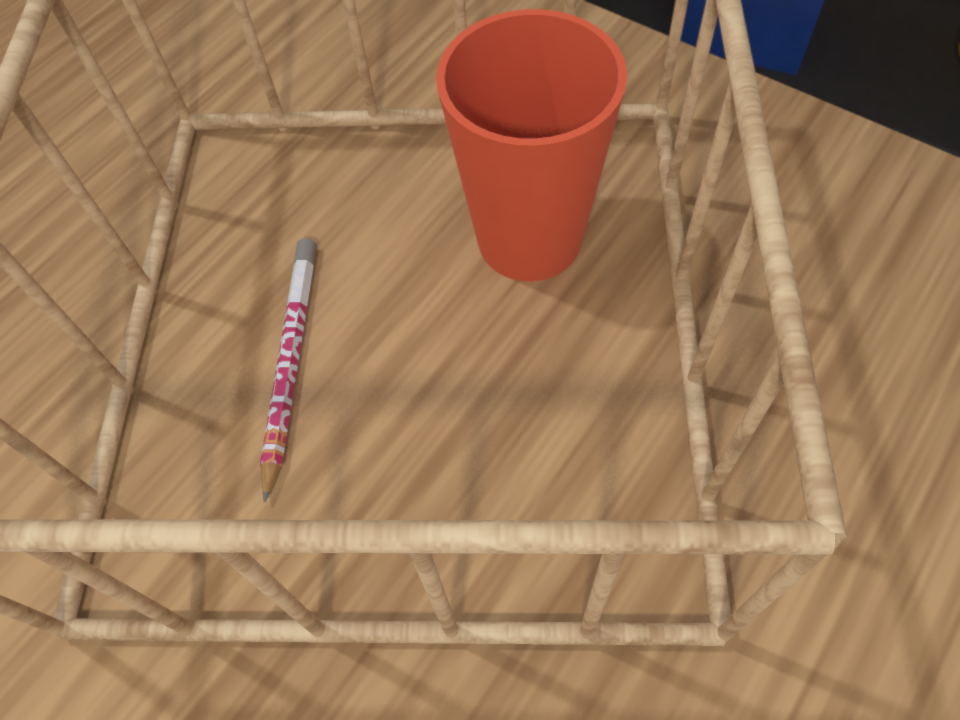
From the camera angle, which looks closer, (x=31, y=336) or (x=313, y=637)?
(x=313, y=637)

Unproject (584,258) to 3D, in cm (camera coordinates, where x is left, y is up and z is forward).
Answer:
(-4.6, 4.5, 36.8)

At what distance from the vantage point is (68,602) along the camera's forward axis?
297 mm

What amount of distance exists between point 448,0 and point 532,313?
8.09 inches

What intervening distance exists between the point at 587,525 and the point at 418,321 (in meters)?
0.19

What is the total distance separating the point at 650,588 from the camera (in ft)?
0.98

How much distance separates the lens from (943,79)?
0.77 m

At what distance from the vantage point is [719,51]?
78.7cm

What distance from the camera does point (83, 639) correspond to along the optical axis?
0.29 meters

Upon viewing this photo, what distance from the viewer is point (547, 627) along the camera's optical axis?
0.28m

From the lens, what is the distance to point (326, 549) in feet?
0.61

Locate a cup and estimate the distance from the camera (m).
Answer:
(531, 99), 0.336 m

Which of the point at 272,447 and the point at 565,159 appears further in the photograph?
the point at 272,447

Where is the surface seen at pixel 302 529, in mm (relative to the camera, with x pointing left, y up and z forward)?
(40, -38, 188)

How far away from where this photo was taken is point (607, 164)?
1.288ft

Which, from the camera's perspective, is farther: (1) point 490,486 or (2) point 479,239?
(2) point 479,239

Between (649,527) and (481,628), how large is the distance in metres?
0.12
